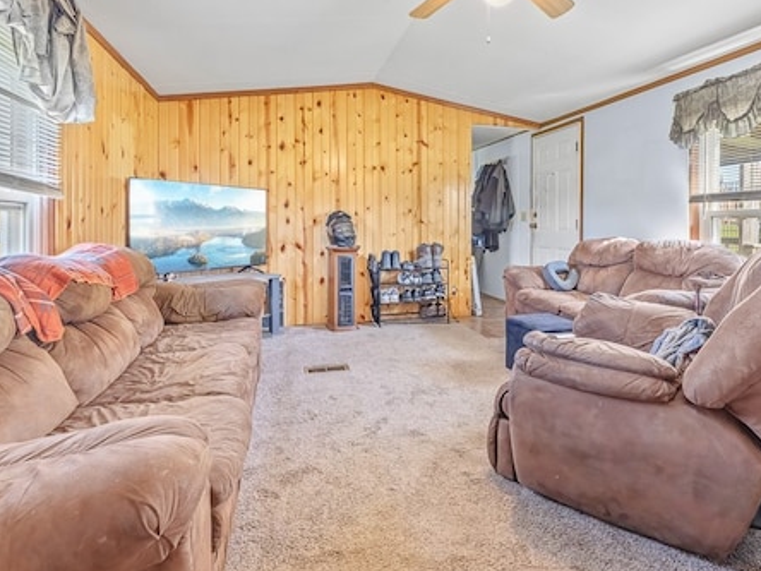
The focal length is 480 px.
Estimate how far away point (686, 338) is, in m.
1.707
